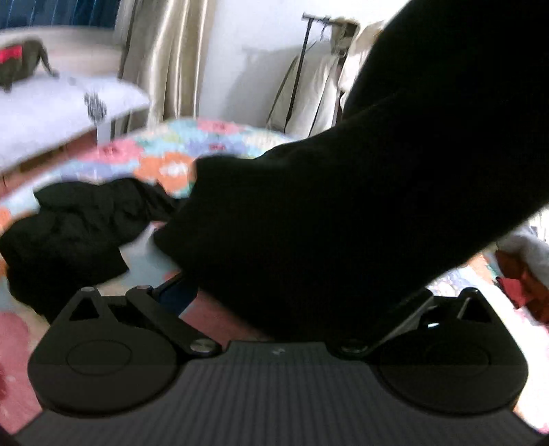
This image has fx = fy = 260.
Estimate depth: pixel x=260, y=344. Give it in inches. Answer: Pixel x=260, y=344 has a depth from the camera of 2.5 in.
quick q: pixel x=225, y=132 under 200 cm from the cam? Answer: Yes.
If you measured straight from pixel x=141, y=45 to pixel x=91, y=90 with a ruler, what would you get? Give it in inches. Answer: Straight-line distance, pixel x=141, y=45 to pixel x=91, y=90: 19.6 in.
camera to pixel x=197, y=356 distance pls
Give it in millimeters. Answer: The z-distance from the camera to pixel x=197, y=356 is 60 mm.
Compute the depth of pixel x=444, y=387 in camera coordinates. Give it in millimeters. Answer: The camera sees pixel x=444, y=387 at a depth of 40 mm.
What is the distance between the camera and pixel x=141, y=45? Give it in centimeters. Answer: Pixel x=141, y=45 sits 71.7 cm from the camera.
